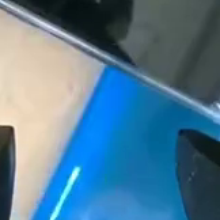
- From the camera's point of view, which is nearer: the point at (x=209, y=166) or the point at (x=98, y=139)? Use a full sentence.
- Checking the point at (x=209, y=166) against the point at (x=98, y=139), the one with less depth is the point at (x=209, y=166).
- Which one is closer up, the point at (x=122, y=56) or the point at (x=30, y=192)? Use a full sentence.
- For the point at (x=122, y=56) versus the point at (x=30, y=192), closer to the camera is the point at (x=122, y=56).
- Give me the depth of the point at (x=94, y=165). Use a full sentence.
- The estimated depth of the point at (x=94, y=165) from the camera is 6.2 inches.
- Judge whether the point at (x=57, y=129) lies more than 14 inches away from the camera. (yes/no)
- No
